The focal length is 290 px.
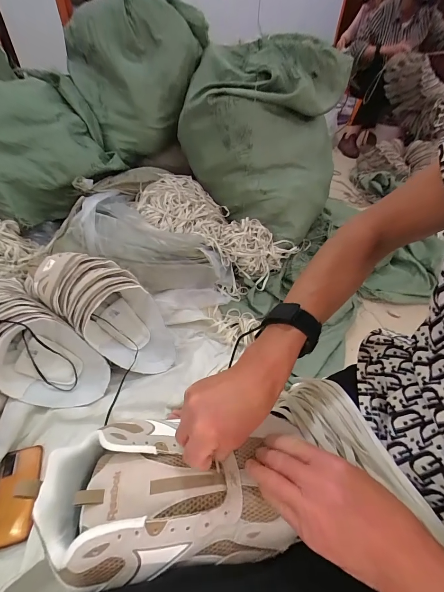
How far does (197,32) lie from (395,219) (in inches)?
48.54

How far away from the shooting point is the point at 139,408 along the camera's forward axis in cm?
68.0

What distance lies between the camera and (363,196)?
5.002 ft

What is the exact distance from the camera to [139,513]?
245 mm

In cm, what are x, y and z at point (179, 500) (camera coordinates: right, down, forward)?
(-3.8, 18.2, 25.4)

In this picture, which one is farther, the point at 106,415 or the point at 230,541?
the point at 106,415

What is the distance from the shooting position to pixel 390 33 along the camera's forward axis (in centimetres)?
169.1

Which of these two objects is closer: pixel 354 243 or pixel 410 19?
pixel 354 243

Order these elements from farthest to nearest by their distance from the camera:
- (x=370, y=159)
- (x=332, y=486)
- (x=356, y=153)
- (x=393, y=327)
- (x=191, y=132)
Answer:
(x=356, y=153)
(x=370, y=159)
(x=191, y=132)
(x=393, y=327)
(x=332, y=486)

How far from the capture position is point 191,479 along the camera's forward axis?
26.7 cm

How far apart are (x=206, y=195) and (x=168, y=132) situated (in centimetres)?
30.1

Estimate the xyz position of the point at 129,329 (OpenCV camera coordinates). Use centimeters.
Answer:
(-25.0, 8.9, 76.8)

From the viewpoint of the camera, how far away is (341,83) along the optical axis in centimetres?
98.9

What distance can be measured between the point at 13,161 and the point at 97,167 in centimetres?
25.6

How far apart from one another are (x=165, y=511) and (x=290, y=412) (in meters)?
0.164

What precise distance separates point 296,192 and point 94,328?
0.821 meters

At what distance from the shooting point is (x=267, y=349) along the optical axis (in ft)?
0.912

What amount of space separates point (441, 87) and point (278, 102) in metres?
1.258

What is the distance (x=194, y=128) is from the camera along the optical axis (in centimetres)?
100.2

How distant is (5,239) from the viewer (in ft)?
2.940

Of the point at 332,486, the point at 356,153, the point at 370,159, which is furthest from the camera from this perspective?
the point at 356,153

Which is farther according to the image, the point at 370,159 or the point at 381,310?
the point at 370,159

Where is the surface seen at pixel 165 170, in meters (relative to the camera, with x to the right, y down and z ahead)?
(-0.234, -0.512, 1.170)
